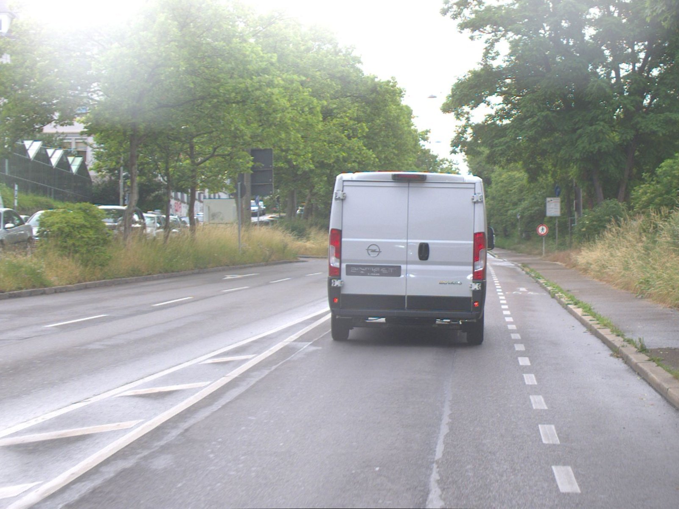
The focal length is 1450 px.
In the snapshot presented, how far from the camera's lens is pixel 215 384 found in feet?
44.0

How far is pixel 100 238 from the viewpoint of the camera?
36549 millimetres

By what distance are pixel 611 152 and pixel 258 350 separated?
138 ft

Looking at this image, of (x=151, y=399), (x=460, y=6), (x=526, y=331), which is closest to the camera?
(x=151, y=399)

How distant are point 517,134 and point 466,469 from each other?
51945 millimetres

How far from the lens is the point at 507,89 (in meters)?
59.5

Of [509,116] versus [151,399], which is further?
[509,116]

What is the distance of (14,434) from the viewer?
400 inches

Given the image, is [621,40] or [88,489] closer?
[88,489]

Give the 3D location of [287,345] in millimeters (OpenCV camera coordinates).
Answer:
(-626, 1093, 17589)

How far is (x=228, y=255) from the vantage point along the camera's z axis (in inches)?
1960

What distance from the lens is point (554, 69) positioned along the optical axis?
60.0 m

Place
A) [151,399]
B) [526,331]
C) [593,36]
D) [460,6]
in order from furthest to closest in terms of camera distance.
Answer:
[460,6] > [593,36] > [526,331] > [151,399]

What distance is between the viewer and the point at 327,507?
7.68m

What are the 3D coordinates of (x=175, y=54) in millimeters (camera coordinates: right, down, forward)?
(-4288, -5176, 37952)

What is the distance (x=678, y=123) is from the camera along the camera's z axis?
55779 millimetres

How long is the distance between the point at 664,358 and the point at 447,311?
9.81 feet

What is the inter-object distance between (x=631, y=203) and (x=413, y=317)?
116 feet

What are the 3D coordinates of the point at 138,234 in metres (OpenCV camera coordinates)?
(-5.78, -0.57, 41.90)

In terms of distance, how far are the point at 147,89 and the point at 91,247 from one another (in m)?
7.46

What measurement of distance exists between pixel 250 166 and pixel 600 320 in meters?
30.0

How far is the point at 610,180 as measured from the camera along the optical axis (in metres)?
58.0

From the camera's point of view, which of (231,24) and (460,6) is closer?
(231,24)
